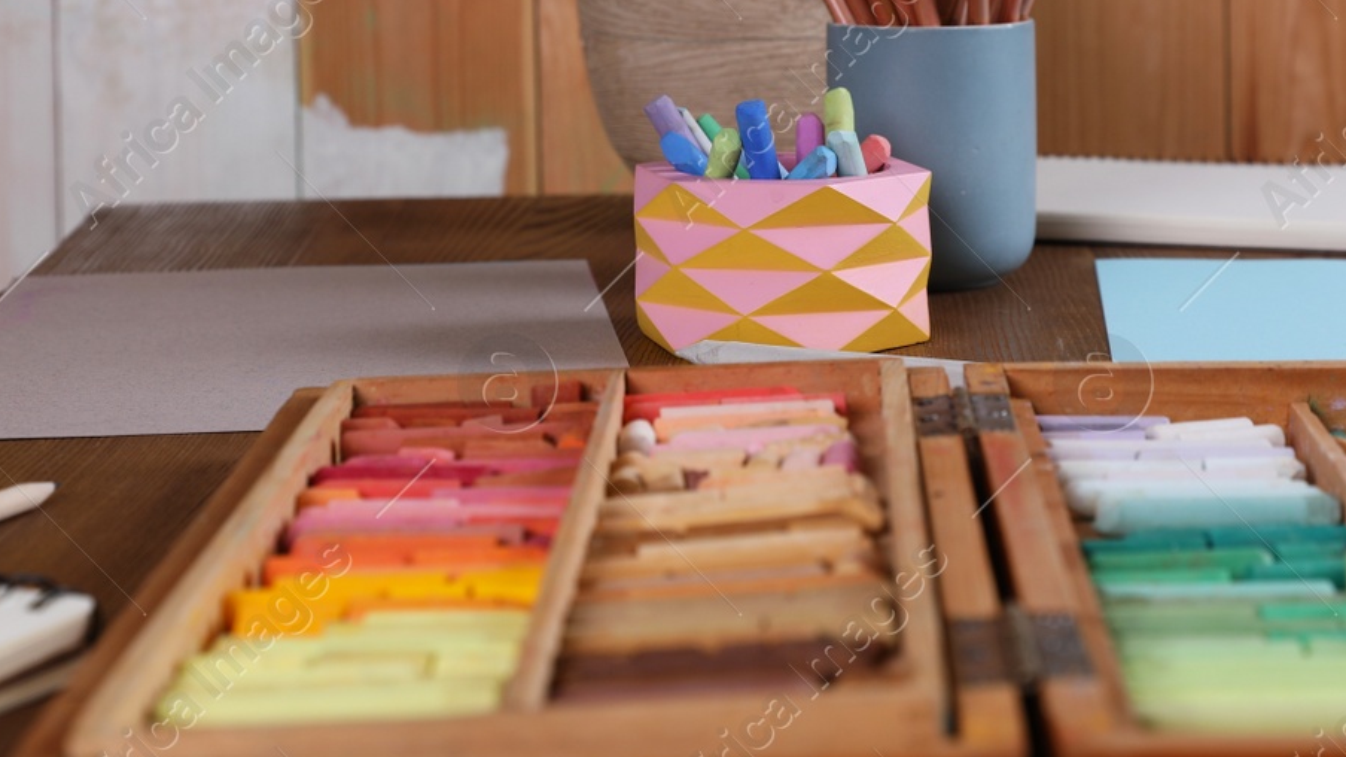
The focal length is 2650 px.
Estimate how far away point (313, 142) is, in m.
1.481
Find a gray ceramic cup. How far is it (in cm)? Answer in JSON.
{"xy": [955, 133], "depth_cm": 97.7}
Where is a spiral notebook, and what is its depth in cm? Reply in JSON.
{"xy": [1294, 207], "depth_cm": 109.3}
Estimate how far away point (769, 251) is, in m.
0.878
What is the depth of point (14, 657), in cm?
65.6
